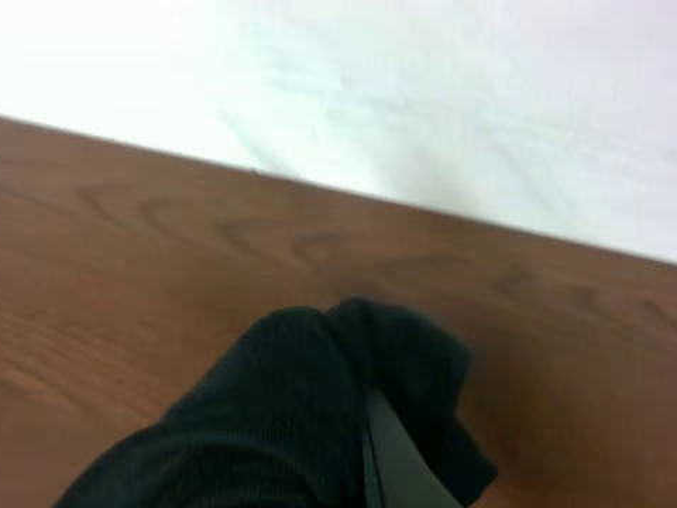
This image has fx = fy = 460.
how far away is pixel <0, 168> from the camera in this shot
615 millimeters.
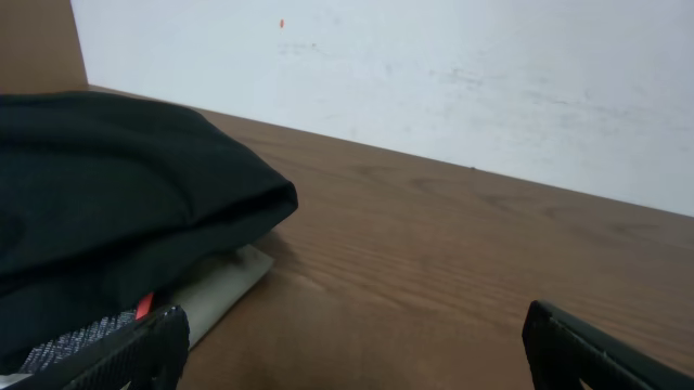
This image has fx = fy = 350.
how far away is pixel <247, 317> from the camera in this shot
285 millimeters.
